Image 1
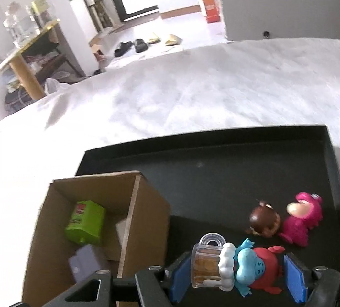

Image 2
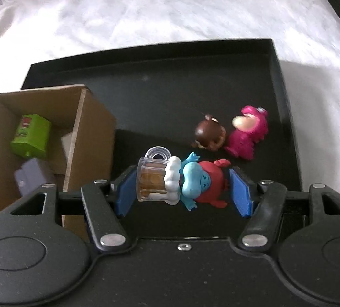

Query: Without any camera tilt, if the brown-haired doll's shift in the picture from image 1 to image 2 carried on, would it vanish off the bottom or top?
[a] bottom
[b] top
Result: [b]
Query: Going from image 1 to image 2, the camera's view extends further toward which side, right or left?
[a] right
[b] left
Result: [a]
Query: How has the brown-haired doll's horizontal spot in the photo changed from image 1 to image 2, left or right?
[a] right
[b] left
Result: [b]
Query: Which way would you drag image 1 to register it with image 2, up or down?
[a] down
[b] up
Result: [b]
